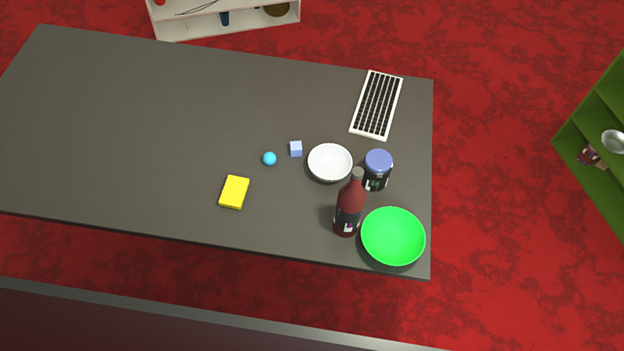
1. Which has more distance from the camera: the bottle near (349, 205) or the keyboard near (376, 106)? Answer in a sentence.
The keyboard is more distant.
2. How far away from the viewer does the ball near (269, 158) sit? Tell me briefly.
About 1.49 m.
3. What depth does the camera see the jar near (376, 169) at? Tell me briefly.
Roughly 1.39 m from the viewpoint.
4. What's the distance from my viewpoint to pixel (567, 278)? Tell me briefly.
Maybe 2.17 m.
5. Is it pixel (340, 210) or pixel (437, 190) that's farther from the camera? Answer in a sentence.
That's pixel (437, 190).
6. Length of the straight line joining pixel (567, 278) and the keyboard near (376, 106)? Answer in a sentence.
The distance is about 1.30 m.
7. For the log: distance between the jar near (376, 169) and the bottle near (349, 205)? Tell me briefly.
~0.20 m
